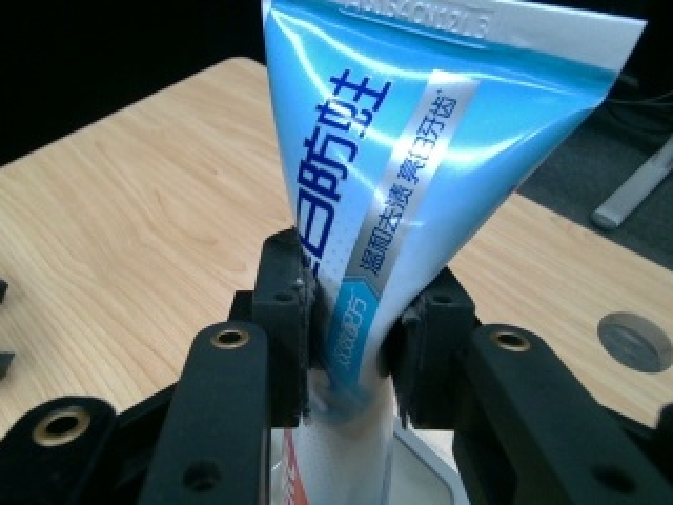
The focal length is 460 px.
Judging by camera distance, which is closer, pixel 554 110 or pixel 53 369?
pixel 554 110

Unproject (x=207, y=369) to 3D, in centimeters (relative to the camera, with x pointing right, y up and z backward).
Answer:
(-1.9, -1.7, -6.5)

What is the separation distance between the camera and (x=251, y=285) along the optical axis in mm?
365

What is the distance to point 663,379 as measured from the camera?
0.32 metres

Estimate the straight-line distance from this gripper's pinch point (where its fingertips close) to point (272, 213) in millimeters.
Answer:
313

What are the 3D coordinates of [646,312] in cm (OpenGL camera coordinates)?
(23.3, -4.5, -35.9)

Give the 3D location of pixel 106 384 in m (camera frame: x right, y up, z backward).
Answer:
(-0.161, -0.092, -0.309)

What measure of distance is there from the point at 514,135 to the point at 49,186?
48.2 centimetres

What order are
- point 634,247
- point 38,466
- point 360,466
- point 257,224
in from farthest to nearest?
point 634,247, point 257,224, point 360,466, point 38,466

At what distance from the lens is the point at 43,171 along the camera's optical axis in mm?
449

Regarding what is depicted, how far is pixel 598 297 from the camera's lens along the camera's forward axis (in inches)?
14.41

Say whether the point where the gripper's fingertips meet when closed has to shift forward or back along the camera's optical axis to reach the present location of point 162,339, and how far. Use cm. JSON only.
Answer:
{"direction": "forward", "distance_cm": 21.9}

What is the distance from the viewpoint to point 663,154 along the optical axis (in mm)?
1419

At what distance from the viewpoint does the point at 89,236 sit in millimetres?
394

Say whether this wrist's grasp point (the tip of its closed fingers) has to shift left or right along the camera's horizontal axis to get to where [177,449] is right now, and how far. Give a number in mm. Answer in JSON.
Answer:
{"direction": "left", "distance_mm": 19}

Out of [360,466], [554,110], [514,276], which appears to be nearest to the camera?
[554,110]

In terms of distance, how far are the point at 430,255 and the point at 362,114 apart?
1.04 inches

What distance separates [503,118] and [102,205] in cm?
42.8

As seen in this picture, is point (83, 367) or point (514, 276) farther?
point (514, 276)

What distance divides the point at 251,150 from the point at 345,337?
41.8 centimetres

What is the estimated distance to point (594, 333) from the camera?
0.34m

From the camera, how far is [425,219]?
0.251ft

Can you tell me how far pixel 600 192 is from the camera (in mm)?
1400

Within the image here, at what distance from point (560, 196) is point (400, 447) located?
1.37 meters

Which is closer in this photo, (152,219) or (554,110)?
(554,110)

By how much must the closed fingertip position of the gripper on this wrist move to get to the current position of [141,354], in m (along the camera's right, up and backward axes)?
(-0.143, -0.068, -0.211)

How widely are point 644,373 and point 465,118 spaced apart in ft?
1.09
